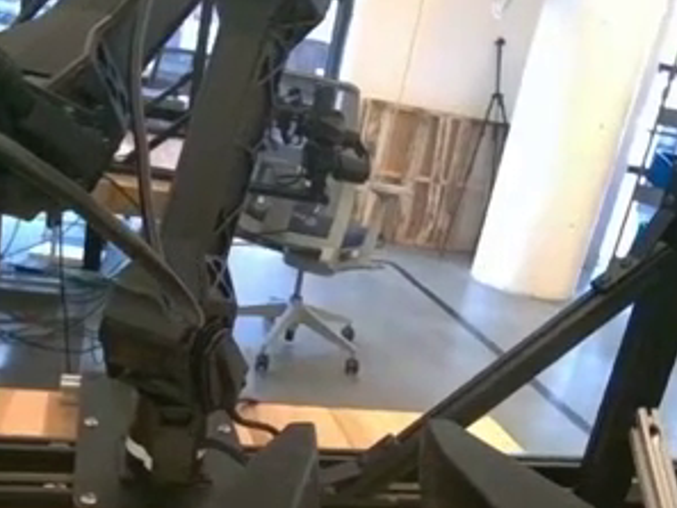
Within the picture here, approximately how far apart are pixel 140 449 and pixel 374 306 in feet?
11.61

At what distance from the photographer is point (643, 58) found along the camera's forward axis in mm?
4394

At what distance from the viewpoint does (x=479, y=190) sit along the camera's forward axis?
5364 millimetres

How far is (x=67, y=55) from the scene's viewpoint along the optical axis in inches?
12.49

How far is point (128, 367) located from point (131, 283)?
0.186 ft

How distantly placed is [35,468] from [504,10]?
5022 mm

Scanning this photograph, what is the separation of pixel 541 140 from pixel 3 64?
177.80 inches

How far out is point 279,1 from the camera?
1.517ft

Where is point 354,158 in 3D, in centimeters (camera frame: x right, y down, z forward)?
(3.6, -22.6, 180.7)

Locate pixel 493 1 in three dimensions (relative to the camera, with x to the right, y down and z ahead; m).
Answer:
(1.004, -1.636, 5.012)

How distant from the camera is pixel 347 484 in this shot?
0.54m

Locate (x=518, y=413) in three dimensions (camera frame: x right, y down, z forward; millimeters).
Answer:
(745, 665, 3048)

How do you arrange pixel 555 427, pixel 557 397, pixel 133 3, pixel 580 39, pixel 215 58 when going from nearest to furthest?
1. pixel 133 3
2. pixel 215 58
3. pixel 555 427
4. pixel 557 397
5. pixel 580 39

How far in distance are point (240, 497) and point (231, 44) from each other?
0.42m

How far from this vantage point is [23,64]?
1.009ft

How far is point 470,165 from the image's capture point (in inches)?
209.39

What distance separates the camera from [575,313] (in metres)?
0.56

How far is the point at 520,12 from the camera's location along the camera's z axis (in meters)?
5.06

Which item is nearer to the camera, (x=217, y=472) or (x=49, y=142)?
(x=49, y=142)

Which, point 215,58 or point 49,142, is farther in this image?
point 215,58

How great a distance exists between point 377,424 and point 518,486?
0.64 m

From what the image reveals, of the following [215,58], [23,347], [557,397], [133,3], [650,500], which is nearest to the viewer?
[133,3]
